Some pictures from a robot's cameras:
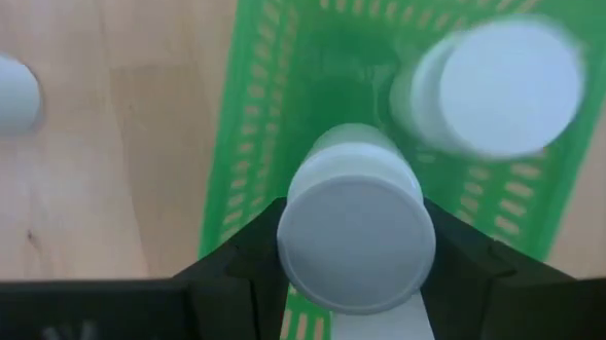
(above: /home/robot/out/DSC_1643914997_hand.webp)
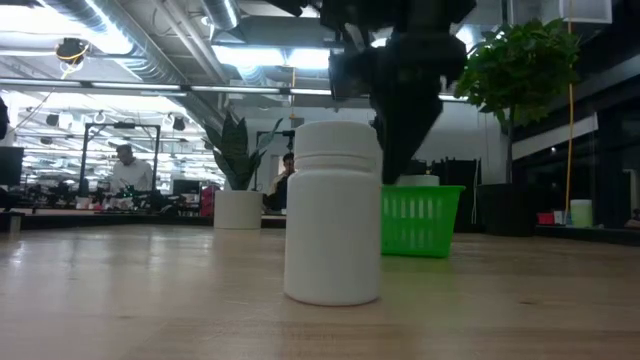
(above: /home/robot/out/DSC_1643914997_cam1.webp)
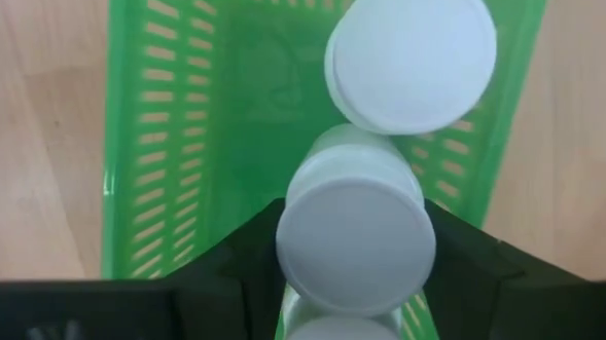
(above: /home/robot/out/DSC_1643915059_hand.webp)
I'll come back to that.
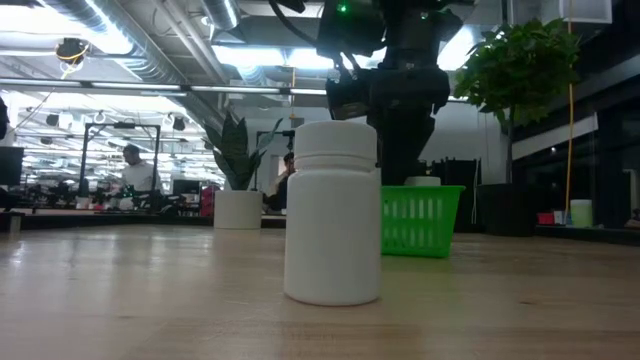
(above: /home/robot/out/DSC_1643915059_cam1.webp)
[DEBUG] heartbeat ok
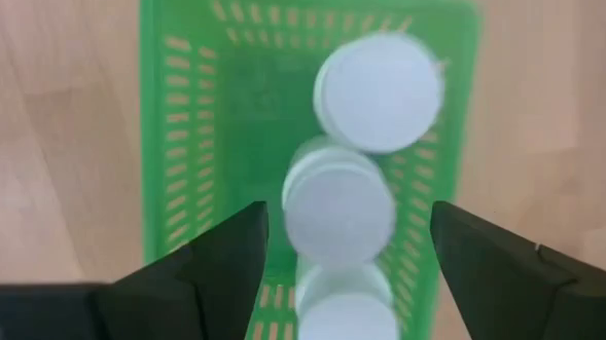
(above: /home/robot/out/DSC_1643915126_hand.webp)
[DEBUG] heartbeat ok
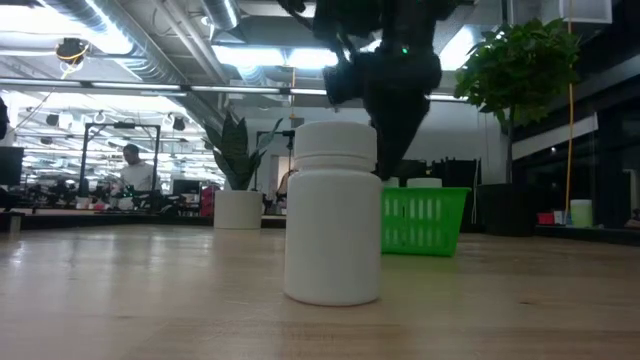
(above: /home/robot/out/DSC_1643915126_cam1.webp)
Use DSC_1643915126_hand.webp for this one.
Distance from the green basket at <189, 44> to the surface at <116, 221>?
about 104 mm
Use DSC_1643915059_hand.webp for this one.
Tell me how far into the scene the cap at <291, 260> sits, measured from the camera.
about 78 mm
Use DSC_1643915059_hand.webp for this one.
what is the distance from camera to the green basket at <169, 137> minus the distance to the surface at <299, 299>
about 33 mm
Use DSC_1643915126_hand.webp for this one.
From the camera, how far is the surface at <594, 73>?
about 164 mm
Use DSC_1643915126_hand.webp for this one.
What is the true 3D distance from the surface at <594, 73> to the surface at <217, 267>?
about 202 mm
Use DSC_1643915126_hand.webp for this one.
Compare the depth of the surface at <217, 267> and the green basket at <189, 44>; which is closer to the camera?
the surface at <217, 267>
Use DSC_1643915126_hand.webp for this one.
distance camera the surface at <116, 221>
about 185 mm
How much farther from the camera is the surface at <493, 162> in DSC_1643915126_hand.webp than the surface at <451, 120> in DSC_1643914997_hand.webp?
90 mm
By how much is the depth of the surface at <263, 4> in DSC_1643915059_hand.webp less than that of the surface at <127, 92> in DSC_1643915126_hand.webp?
32 mm
